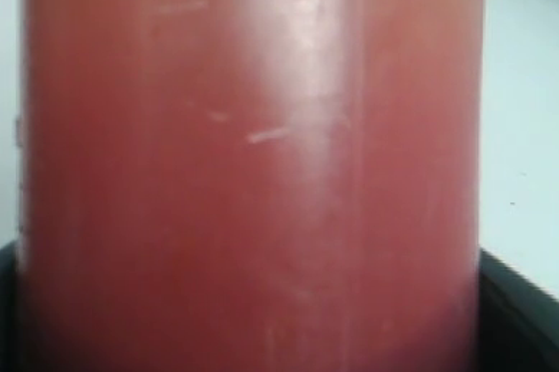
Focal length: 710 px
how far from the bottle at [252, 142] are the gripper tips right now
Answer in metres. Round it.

0.05 metres

